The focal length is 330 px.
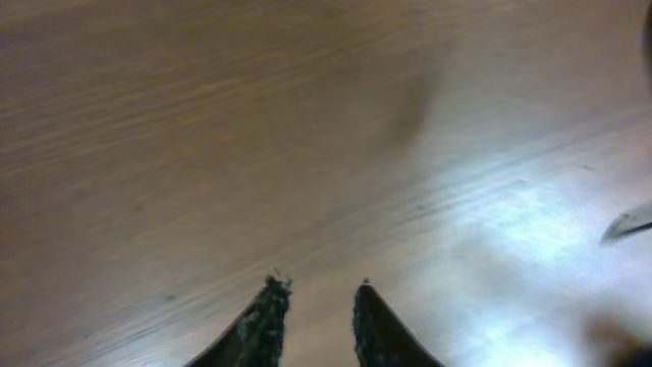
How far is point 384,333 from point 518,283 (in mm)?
380

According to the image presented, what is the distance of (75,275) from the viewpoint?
0.905 ft

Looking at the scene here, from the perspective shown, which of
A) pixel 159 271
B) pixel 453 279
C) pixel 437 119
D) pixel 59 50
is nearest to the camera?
pixel 59 50

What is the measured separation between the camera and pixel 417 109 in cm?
31.1

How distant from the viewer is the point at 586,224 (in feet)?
1.24

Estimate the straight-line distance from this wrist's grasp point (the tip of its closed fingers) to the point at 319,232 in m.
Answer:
0.22

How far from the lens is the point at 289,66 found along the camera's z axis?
28.1cm

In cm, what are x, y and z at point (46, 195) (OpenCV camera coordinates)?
(-22.3, 0.9, 26.0)

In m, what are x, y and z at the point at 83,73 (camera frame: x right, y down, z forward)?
(-0.187, -0.084, 0.251)

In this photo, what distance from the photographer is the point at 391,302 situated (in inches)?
13.55

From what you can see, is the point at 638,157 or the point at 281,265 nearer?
the point at 281,265

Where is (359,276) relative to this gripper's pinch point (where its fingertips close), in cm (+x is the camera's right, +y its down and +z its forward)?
(3.3, 5.9, 23.5)

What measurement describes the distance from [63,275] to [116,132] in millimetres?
130

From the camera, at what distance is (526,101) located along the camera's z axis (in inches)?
13.12

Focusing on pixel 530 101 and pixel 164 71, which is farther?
pixel 530 101

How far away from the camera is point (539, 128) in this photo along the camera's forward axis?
1.123 ft

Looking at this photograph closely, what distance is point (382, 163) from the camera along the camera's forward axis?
31.4 centimetres

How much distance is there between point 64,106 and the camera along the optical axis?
25.2cm

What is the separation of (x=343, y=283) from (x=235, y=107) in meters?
0.20

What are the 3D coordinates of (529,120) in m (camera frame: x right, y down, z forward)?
(0.209, -0.065, 0.338)

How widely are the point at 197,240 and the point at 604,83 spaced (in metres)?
0.44

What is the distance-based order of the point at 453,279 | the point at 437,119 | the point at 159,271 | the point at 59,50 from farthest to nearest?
the point at 453,279
the point at 437,119
the point at 159,271
the point at 59,50

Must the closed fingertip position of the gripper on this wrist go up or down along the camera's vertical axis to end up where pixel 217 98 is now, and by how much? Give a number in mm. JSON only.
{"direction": "up", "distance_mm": 105}

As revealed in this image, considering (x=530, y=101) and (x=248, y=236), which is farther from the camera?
(x=530, y=101)

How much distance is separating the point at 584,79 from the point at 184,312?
0.46m

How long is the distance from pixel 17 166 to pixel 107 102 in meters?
0.08

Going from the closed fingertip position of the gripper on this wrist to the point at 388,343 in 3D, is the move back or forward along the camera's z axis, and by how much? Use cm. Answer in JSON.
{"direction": "back", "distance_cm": 3.2}
